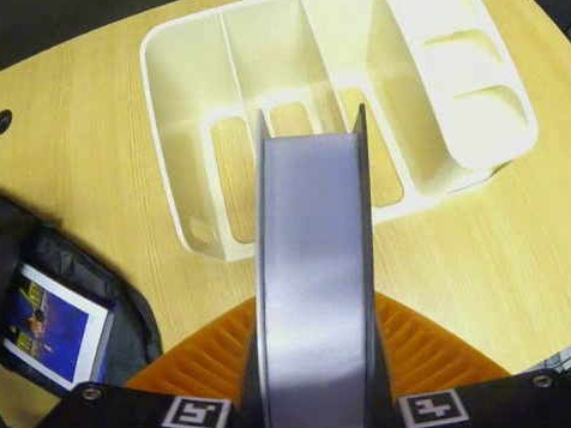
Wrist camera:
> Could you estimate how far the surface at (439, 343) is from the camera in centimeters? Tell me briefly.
Close to 11.0 centimeters.
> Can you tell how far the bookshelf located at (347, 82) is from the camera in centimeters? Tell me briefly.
47.0 centimeters or so.
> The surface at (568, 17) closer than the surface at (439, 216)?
Nope.
